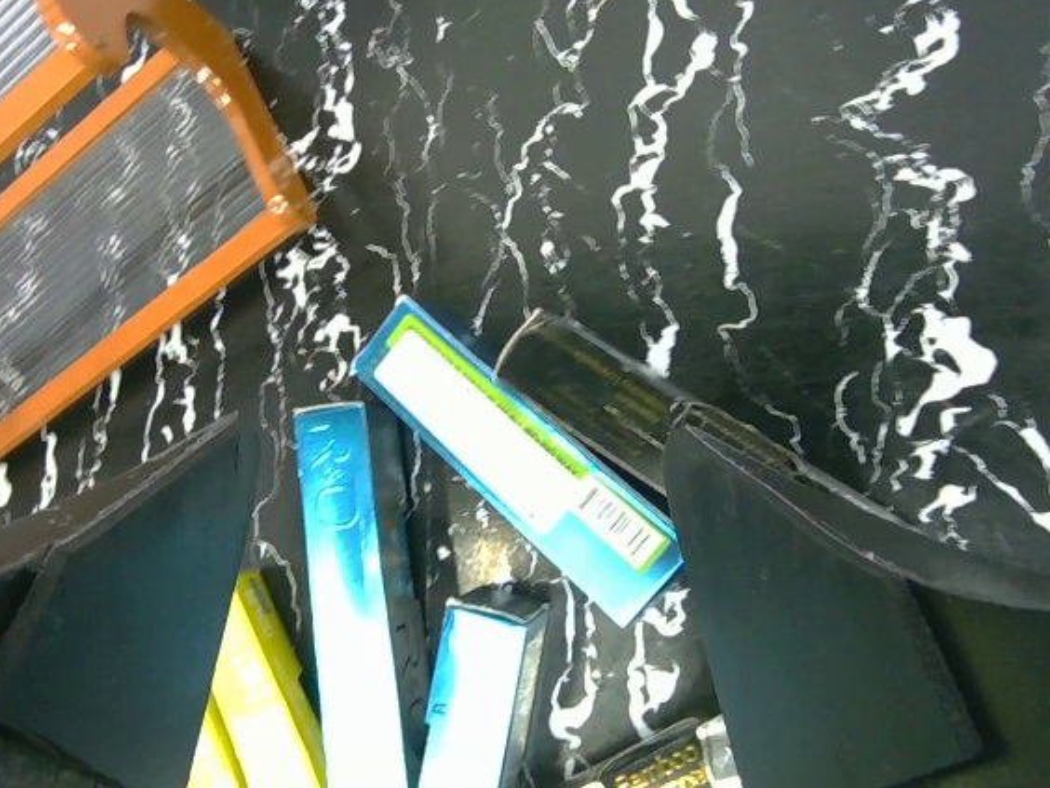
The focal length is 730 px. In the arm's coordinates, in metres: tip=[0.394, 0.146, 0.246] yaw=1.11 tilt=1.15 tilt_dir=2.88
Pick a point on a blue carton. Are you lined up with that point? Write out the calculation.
Blue carton: at (600, 535)
Going straight down, the gripper lands at: (631, 487)
Error right in the picture ≈ -0.014 m
Error up in the picture ≈ -0.021 m
Picture right, in the arm's axes = (cos(yaw), sin(yaw)) = (cos(1.11), sin(1.11)) = (0.445, 0.896)
Picture up, in the arm's axes = (-sin(yaw), cos(yaw)) = (-0.896, 0.445)
Move = error right · picture right + error up · picture up = -0.014 · (0.445, 0.896) + (-0.021) · (-0.896, 0.445) = (0.013, -0.022) m
New position = tip + move = (0.394, 0.146) + (0.013, -0.022) = (0.407, 0.124) m
Length of the move = √(0.013² + (-0.022)²) = 0.026 m
Lined up (within 0.02 m)? 0.026 ≥ 0.02, so no
